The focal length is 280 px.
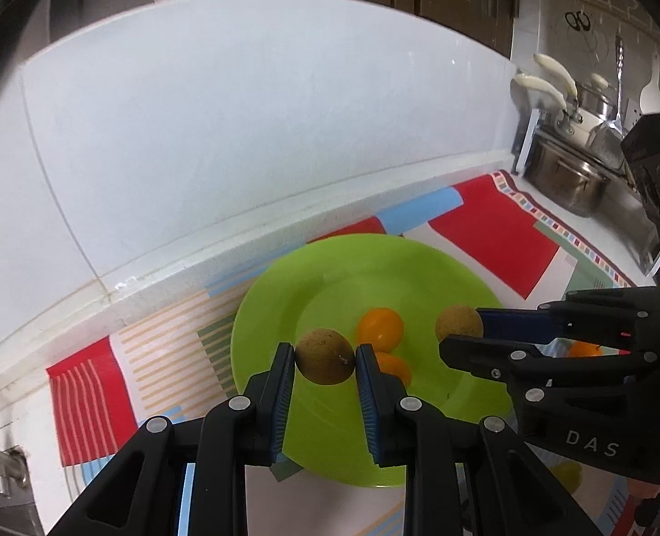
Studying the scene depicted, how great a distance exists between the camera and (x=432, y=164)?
345 millimetres

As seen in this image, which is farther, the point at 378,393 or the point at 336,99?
the point at 336,99

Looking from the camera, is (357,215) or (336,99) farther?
(357,215)

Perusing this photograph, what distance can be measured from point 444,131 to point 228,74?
286 millimetres

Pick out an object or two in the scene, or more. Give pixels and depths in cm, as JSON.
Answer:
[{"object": "white tiled wall", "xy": [237, 131], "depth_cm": 18.3}]

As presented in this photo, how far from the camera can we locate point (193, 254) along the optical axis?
8.39 inches

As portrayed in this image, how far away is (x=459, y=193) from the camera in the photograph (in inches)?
14.41

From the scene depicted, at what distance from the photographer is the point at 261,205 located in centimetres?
23.6

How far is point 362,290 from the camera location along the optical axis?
23.8 cm

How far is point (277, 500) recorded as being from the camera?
0.12 m

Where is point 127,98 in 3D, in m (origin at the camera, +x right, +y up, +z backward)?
(-0.126, 0.110, -0.117)

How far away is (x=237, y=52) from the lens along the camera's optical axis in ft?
0.47

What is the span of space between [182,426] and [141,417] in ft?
0.47

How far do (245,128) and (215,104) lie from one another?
32 mm

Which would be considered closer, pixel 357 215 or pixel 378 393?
pixel 378 393

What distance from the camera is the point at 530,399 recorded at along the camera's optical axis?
63mm

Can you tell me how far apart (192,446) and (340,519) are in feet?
0.40

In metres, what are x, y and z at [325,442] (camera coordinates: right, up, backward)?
(-0.002, -0.101, -0.140)
